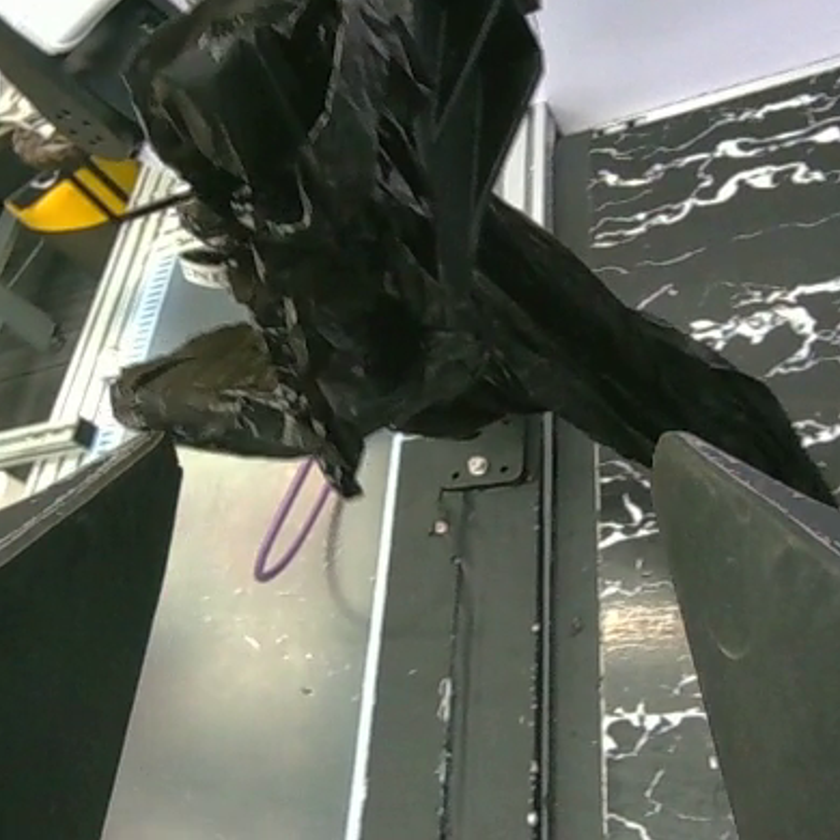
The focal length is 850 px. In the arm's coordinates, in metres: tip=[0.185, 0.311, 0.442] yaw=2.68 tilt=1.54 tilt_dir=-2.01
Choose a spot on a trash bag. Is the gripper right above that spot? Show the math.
Trash bag: pixel (283, 93)
Going straight down, the gripper lands at: (755, 805)
Offset right in the image ~ 0.008 m (measured parallel to the ground, though from here the point appears left of the landing spot)
Offset up in the image ~ 0.026 m
Image right, in the arm's axes = (cos(yaw), sin(yaw)) = (cos(2.68), sin(2.68)) = (-0.895, 0.445)
Image up, in the arm's axes = (-sin(yaw), cos(yaw)) = (-0.445, -0.895)
Move = offset right * image right + offset up * image up = 0.008 * (-0.895, 0.445) + 0.026 * (-0.445, -0.895) = (-0.019, -0.020) m
Goal = tip + move = (0.185, 0.311) + (-0.019, -0.020) = (0.166, 0.291) m
Distance to move = sqrt((-0.019)**2 + (-0.020)**2) = 0.028 m
Lined up (within 0.02 m)? 0.028 >= 0.02, so no
